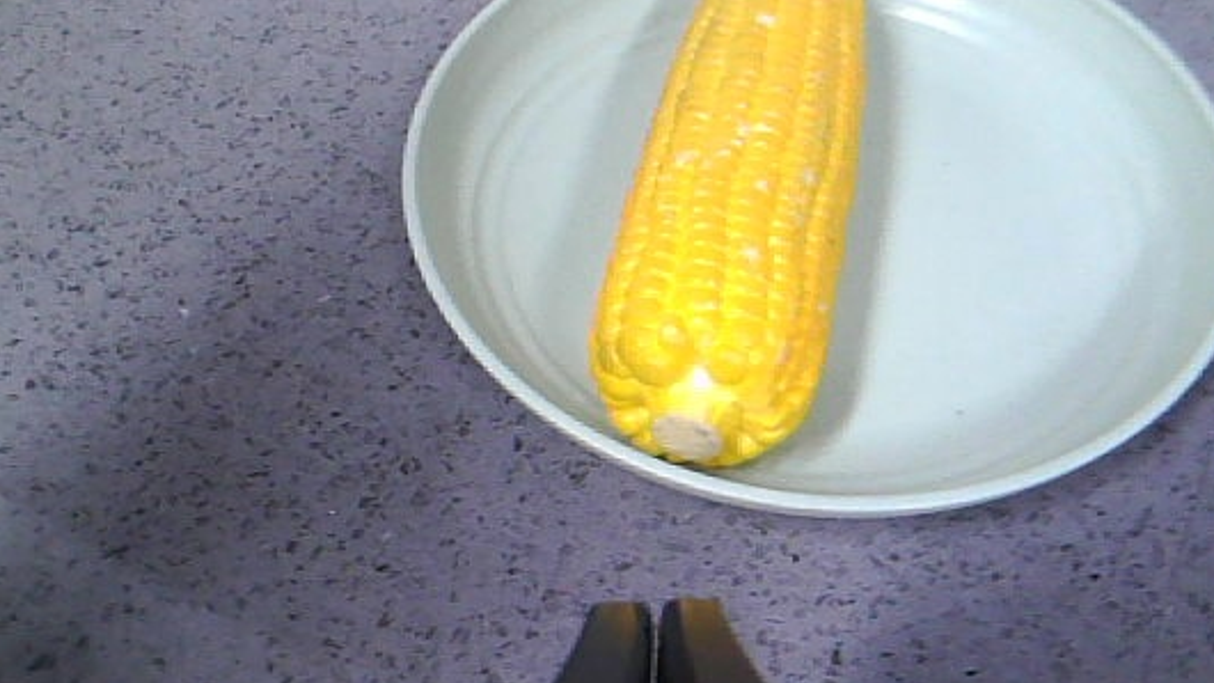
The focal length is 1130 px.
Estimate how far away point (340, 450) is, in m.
0.247
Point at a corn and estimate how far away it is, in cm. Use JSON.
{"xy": [711, 333], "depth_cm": 21.4}
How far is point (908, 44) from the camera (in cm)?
31.6
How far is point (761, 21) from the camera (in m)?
0.254
